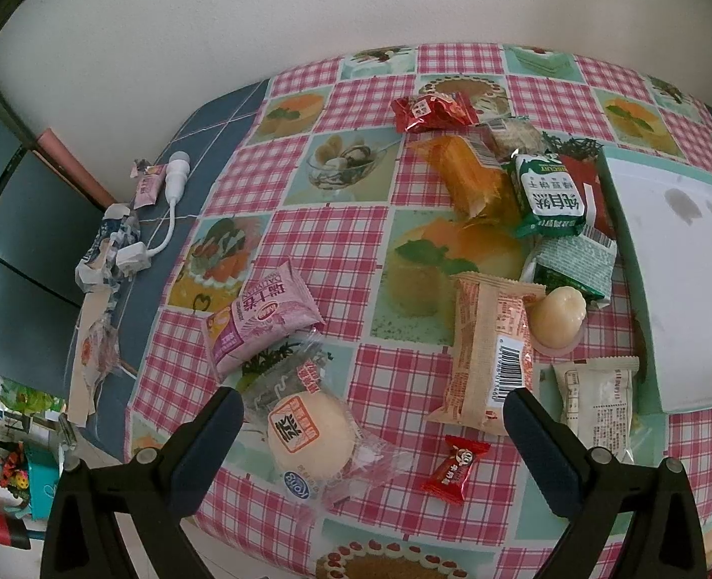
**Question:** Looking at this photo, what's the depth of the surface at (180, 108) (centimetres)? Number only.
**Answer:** 60.2

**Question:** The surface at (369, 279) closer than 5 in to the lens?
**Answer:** No.

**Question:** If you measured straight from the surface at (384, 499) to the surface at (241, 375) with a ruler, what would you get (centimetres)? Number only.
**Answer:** 14.8

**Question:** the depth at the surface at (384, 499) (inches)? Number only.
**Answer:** 6.3

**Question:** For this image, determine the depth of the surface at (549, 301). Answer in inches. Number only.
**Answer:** 6.2

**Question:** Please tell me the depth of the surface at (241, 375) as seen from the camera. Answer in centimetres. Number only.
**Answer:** 23.6

